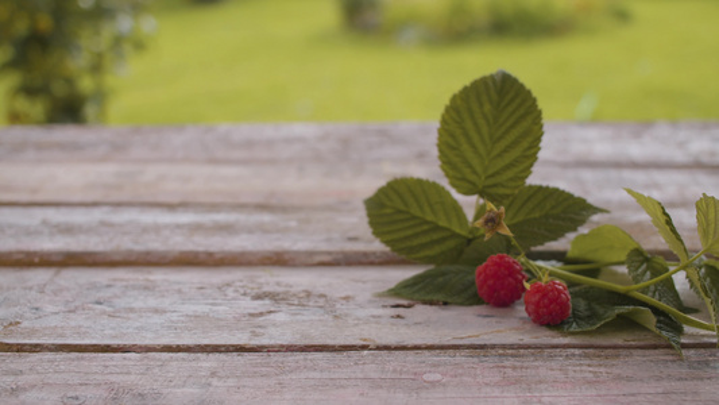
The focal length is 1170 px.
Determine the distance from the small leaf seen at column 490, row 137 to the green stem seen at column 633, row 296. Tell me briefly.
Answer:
Close to 87 millimetres.
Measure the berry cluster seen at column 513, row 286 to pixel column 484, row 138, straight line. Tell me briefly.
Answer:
Looks like 64 millimetres.
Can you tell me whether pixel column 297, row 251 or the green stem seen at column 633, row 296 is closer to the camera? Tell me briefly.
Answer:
Going with the green stem seen at column 633, row 296.
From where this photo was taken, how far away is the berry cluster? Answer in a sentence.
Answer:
That's 471 millimetres.
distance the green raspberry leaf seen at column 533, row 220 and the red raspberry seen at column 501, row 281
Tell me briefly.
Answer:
~39 millimetres
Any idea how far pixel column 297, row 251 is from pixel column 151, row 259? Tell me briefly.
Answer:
Somewhere around 67 millimetres.
